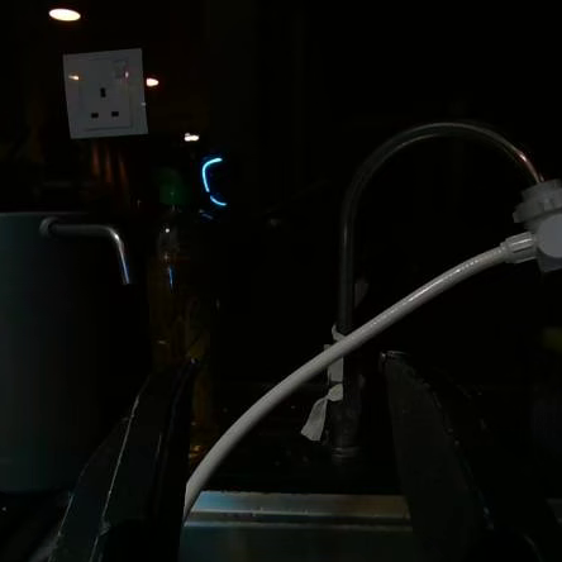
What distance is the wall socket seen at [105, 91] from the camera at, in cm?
51.8 cm
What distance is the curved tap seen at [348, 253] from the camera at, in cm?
46.0 cm
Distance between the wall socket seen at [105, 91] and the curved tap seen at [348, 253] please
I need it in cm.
29.3 cm
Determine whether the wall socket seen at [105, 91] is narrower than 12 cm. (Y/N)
Y
